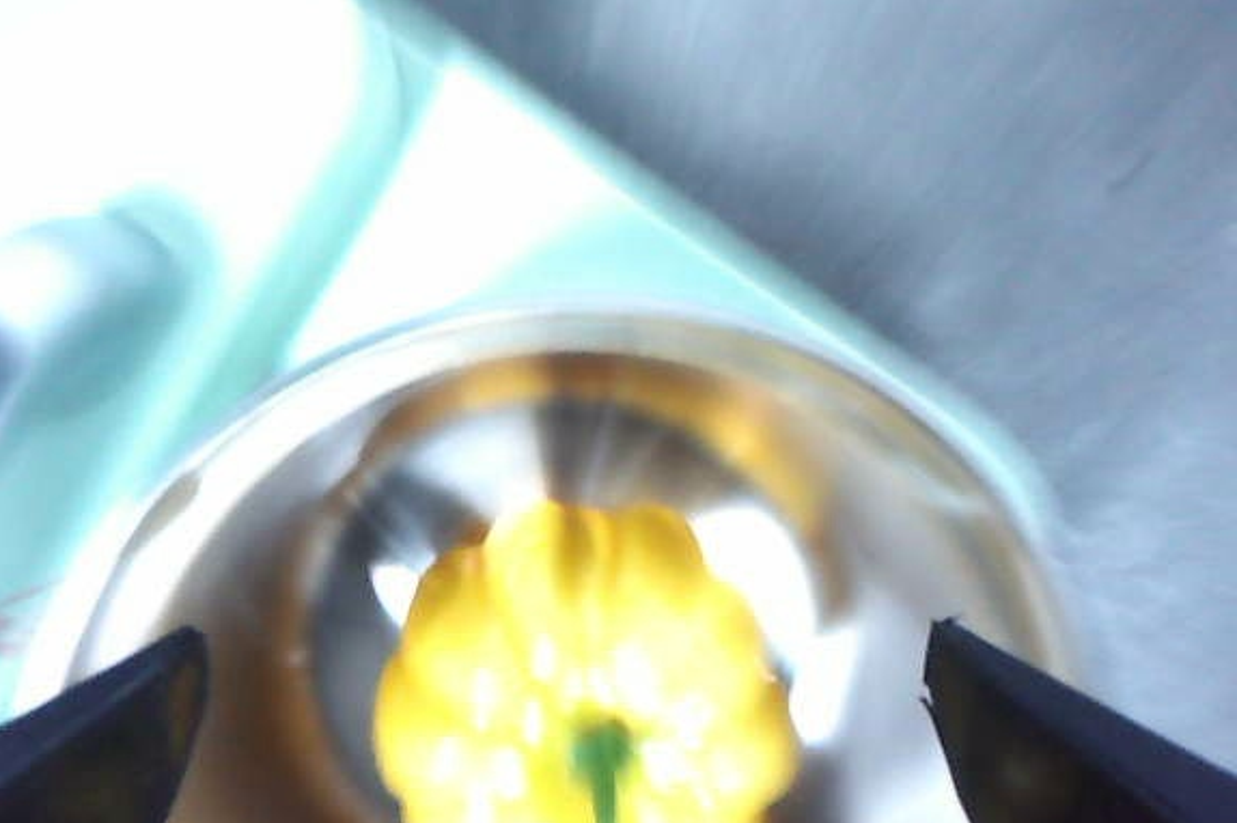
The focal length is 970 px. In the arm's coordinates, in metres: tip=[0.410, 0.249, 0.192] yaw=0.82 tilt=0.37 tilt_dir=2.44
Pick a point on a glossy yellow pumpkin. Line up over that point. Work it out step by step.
Glossy yellow pumpkin: at (589, 718)
Where the gripper would land: (573, 588)
Error right in the image ≈ 0.004 m
Error up in the image ≈ -0.021 m
Image right, in the arm's axes = (cos(yaw), sin(yaw)) = (cos(0.82), sin(0.82)) = (0.682, 0.731)
Image up, in the arm's axes = (-sin(yaw), cos(yaw)) = (-0.731, 0.682)
Move = error right · image right + error up · image up = 0.004 · (0.682, 0.731) + (-0.021) · (-0.731, 0.682) = (0.018, -0.011) m
Goal = tip + move = (0.410, 0.249) + (0.018, -0.011) = (0.428, 0.238) m
Distance to move = √(0.018² + (-0.011)²) = 0.021 m
Lined up before the move (within 0.02 m)? 0.021 ≥ 0.02, so no
